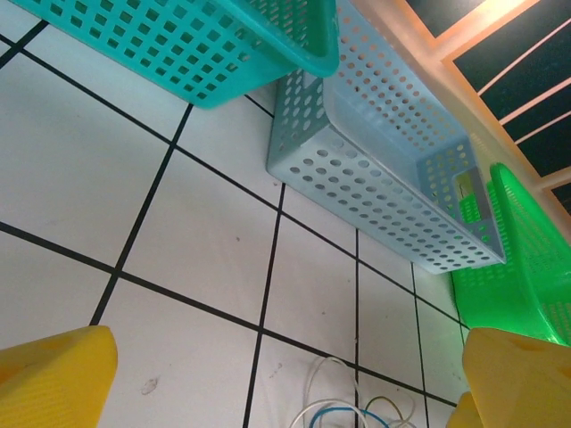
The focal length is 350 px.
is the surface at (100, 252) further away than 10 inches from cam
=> No.
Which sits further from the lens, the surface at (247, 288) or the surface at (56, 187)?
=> surface at (247, 288)
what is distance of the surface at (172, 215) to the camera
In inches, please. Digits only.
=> 8.9
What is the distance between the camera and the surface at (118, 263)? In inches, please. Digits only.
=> 7.5
